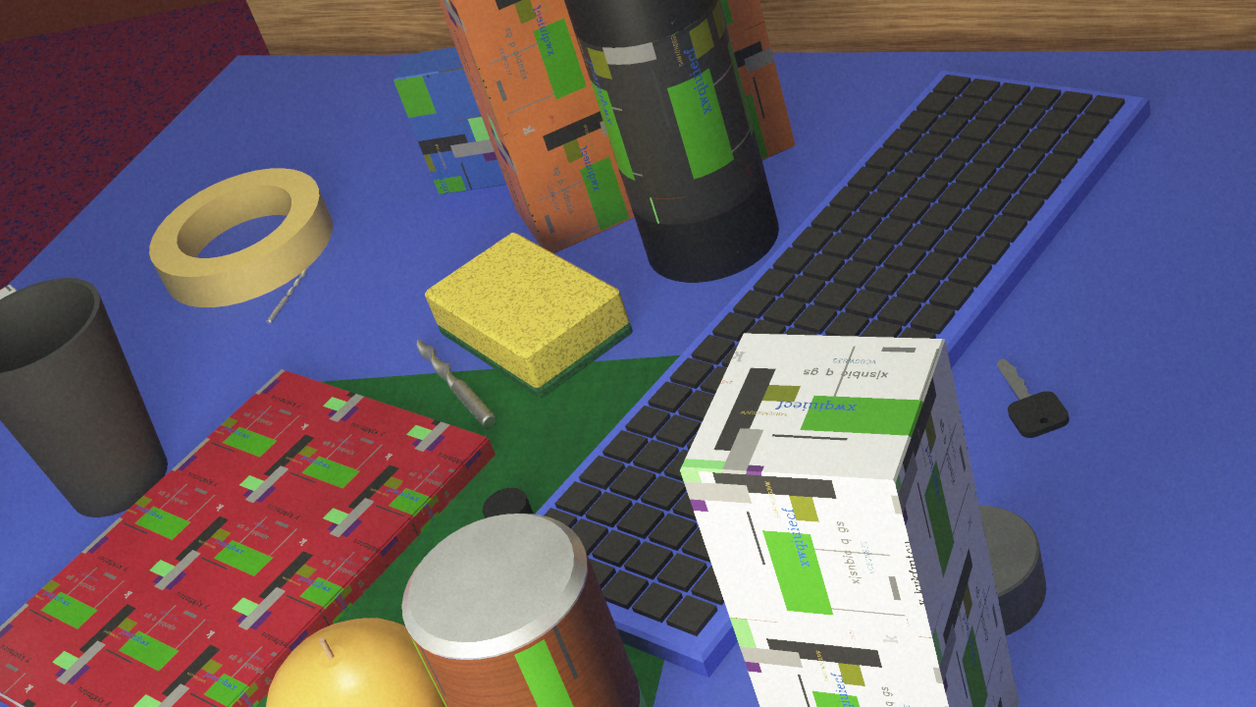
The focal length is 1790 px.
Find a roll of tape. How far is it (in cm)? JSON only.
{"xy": [252, 261], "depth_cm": 107.6}
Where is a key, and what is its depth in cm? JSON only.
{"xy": [1032, 407], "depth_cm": 83.0}
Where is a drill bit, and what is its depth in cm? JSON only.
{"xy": [286, 298], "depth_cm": 107.5}
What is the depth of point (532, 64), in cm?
97.2
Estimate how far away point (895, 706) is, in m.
0.622
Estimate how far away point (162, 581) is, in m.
0.886
